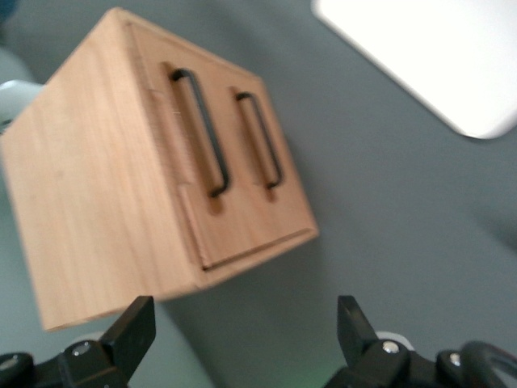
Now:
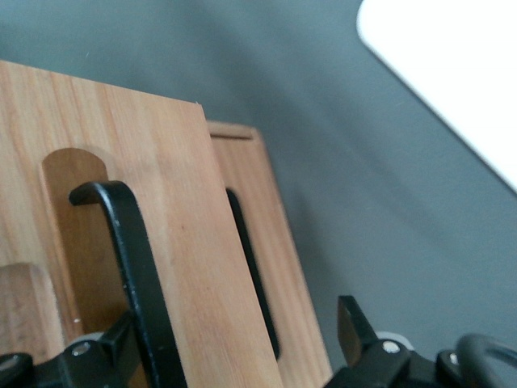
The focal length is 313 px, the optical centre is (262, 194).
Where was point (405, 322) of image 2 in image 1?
[364, 182]
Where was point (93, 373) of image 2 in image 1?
on the gripper
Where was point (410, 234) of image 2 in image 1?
[363, 125]
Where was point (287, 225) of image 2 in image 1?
[288, 137]
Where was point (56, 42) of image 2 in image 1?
hidden
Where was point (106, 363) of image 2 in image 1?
on the gripper
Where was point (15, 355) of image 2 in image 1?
on the gripper
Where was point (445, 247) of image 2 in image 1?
[382, 129]
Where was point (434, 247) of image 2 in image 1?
[376, 130]
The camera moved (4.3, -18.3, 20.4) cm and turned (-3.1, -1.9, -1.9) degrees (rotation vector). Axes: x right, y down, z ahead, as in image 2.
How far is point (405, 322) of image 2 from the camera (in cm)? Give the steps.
In image 1: (364, 182)
Lens distortion: small
Without the rotation = (364, 182) rotated by (3.1, 1.9, 1.9) degrees = (377, 168)
Disparity in y = 168 − 322 = -154 px
Pixels from centre = 168 − 194 = -26 px
Depth = (focal length × move down − pixels from centre × move ahead) / disparity = (313 × (-18.3) − (-26) × 20.4) / (-154) = (-5727.9 − (-530.4)) / (-154) = -5197.5 / (-154) = 33.8 cm
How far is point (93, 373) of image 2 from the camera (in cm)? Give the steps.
In image 1: it moves with the camera, so can't triangulate
Estimated depth ≈ 8.2 cm
